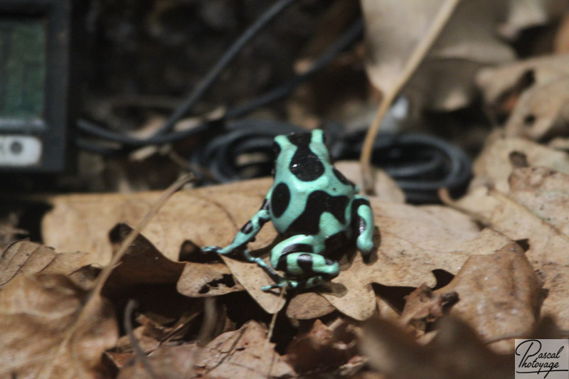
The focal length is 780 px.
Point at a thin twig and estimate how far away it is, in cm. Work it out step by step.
Pixel: (107, 273)
Edges: (38, 377), (185, 175)
Size in pixels = √((185 - 38)² + (377 - 175)²) = 250 px
Actual size ≈ 4.6 cm
Distance from the camera = focal length · actual size / size in pixels = 780 · 4.6 / 250 = 14.4 cm
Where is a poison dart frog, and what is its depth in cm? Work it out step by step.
Pixel: (306, 215)
Edges: (289, 287), (321, 131)
Size in pixels = √((321 - 289)² + (287 - 131)²) = 159 px
Actual size ≈ 3.2 cm
Distance from the camera = focal length · actual size / size in pixels = 780 · 3.2 / 159 = 15.7 cm
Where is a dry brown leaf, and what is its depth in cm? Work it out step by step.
Pixel: (232, 211)
Edges: (51, 215), (499, 247)
Size in pixels = √((499 - 51)² + (247 - 215)²) = 449 px
Actual size ≈ 9.5 cm
Distance from the camera = focal length · actual size / size in pixels = 780 · 9.5 / 449 = 16.5 cm
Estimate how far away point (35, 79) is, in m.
0.199
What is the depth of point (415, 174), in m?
0.204
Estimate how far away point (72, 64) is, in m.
0.201
